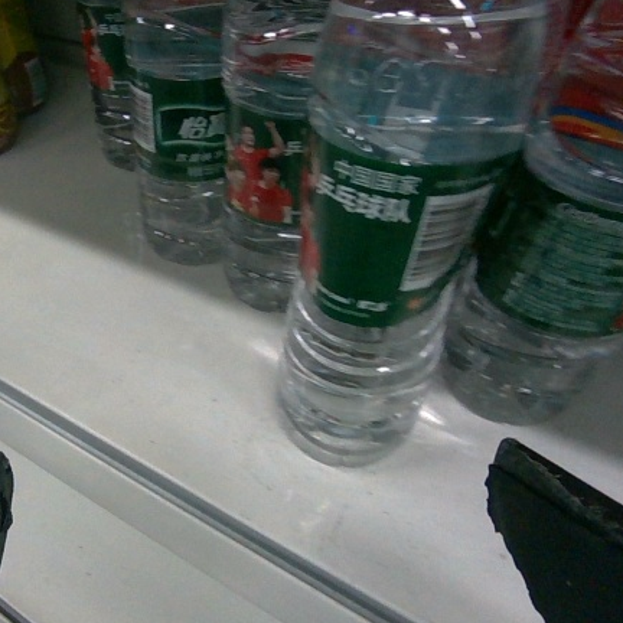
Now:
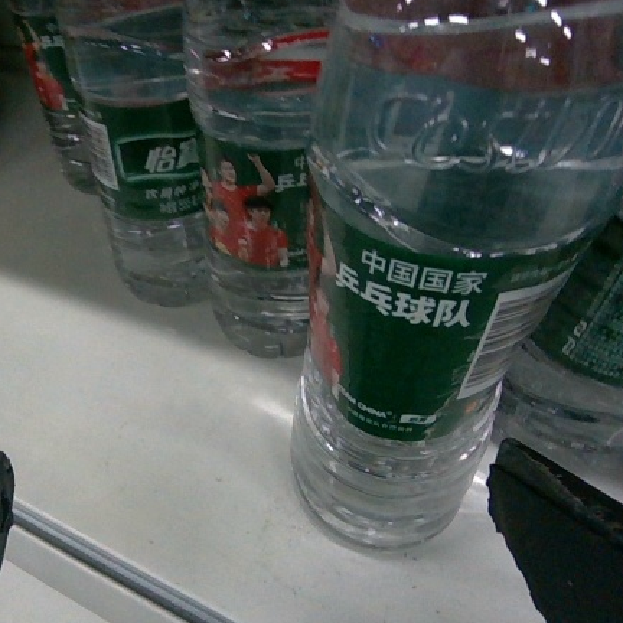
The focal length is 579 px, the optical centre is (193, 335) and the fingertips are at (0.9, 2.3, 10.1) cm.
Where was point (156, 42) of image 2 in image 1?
[201, 28]
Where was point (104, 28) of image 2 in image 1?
[160, 14]
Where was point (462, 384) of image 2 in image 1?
[405, 274]
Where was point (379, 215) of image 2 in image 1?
[348, 133]
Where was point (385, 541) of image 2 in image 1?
[347, 447]
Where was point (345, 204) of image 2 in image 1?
[327, 128]
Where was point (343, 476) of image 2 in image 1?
[315, 375]
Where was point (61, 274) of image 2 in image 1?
[93, 232]
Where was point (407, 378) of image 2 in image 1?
[364, 267]
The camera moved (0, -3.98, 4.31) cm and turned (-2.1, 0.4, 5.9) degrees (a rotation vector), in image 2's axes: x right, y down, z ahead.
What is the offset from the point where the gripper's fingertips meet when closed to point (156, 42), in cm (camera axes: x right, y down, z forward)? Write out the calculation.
Same point in image 1: (201, 28)
Lens distortion: small
Without the rotation = (201, 28) rotated by (2.1, -0.4, -5.9) degrees = (164, 1)
Shift in y = 1 - 42 = -41 px
Pixels from centre = 1 - 335 = -334 px
Depth = (focal length · move down - pixels from centre · move ahead) / shift = (579 · (-3.98) - (-334) · 4.31) / (-41) = (-2304.42 - (-1439.54)) / (-41) = -864.88 / (-41) = 21.1 cm
Right of the camera = (x - centre x) · depth / focal length = (156 - 193) · 21.1 / 579 = -1.3 cm
Down from the camera = (y - centre y) · depth / focal length = (42 - 335) · 21.1 / 579 = -10.7 cm
Offset = (right, down, depth) - fingertips = (-1.3, -10.7, 21.1) - (0.9, 2.3, 10.1) = (-2.2, -13.0, 11.0) cm
Between the fingers? no
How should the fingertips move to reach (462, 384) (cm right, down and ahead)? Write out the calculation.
Same point in image 1: (405, 274)
Lens distortion: small
Without the rotation = (405, 274) rotated by (2.1, -0.4, -5.9) degrees = (393, 231)
Shift in y = 231 - 384 = -153 px
Pixels from centre = 231 - 335 = -104 px
Depth = (focal length · move down - pixels from centre · move ahead) / shift = (579 · (-3.98) - (-104) · 4.31) / (-153) = (-2304.42 - (-448.24)) / (-153) = -1856.18 / (-153) = 12.1 cm
Right of the camera = (x - centre x) · depth / focal length = (462 - 193) · 12.1 / 579 = 5.6 cm
Down from the camera = (y - centre y) · depth / focal length = (384 - 335) · 12.1 / 579 = 1.0 cm
Offset = (right, down, depth) - fingertips = (5.6, 1.0, 12.1) - (0.9, 2.3, 10.1) = (4.7, -1.3, 2.0) cm
Between the fingers? no
